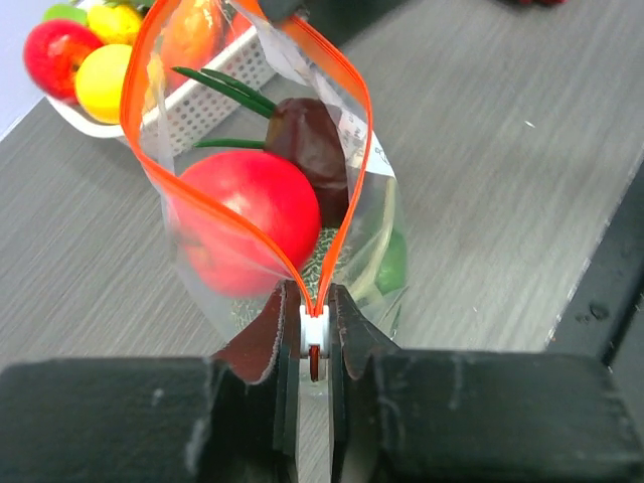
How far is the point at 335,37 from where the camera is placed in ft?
0.674

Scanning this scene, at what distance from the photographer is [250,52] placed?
1.347 ft

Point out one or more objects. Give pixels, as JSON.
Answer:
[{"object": "round red fruit", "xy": [247, 216]}]

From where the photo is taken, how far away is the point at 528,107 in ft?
1.272

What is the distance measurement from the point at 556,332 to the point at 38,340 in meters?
0.493

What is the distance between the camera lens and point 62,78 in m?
0.380

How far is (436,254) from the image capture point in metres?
0.352

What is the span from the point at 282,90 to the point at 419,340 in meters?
0.323

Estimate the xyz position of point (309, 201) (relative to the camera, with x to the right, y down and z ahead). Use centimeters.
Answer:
(-0.7, -2.1, 19.7)

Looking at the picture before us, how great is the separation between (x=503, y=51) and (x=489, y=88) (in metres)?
0.051

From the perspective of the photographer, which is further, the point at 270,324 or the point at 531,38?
the point at 531,38

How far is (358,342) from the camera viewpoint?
0.290 ft

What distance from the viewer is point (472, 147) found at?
384 mm

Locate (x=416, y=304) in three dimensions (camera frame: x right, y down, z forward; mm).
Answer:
(80, 52, 339)

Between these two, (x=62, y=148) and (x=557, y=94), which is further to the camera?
(x=62, y=148)

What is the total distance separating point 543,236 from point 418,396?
35.4 centimetres

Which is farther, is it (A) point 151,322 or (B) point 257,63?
(B) point 257,63

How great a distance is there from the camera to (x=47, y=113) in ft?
1.801
